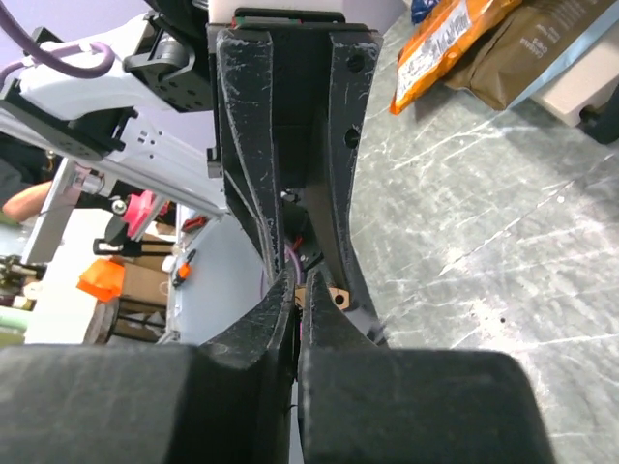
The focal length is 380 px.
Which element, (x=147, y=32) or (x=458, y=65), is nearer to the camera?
(x=147, y=32)

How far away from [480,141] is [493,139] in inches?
0.70

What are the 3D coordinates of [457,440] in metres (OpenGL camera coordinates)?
(0.011, -0.016, -0.029)

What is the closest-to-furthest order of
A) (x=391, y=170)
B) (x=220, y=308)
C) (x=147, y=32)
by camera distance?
(x=147, y=32), (x=391, y=170), (x=220, y=308)

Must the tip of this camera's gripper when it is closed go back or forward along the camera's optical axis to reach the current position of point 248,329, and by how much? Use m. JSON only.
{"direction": "back", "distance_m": 0.062}

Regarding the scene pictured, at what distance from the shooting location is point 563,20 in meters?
0.388

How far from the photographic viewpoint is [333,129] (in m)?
0.174

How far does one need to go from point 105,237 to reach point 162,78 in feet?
6.095

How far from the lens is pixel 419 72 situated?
0.536 m

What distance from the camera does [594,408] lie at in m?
0.311

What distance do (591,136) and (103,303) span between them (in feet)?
8.215

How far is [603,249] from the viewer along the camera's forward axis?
0.346 m

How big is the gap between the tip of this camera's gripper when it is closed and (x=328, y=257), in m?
0.049

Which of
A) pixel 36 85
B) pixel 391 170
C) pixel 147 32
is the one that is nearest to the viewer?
pixel 147 32

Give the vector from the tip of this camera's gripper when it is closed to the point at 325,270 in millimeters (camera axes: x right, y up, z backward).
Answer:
(20, -47, -472)

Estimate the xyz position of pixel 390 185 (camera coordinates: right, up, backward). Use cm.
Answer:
(11.3, 6.9, -58.2)

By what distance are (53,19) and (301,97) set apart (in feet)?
2.185

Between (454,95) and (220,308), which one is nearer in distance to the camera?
(454,95)

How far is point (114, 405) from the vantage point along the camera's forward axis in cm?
3.1

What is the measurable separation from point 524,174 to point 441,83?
0.738ft

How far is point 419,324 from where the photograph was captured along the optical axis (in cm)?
46.0

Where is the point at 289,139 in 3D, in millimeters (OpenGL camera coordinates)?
(-14, 48, -201)

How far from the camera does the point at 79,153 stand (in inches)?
18.35

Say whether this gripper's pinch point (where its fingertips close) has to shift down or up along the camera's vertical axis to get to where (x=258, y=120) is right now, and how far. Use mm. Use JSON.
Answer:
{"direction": "up", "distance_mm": 66}

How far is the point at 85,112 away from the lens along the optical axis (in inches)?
15.82

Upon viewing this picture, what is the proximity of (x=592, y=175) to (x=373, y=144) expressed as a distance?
337 millimetres

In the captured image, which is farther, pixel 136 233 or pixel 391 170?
pixel 136 233
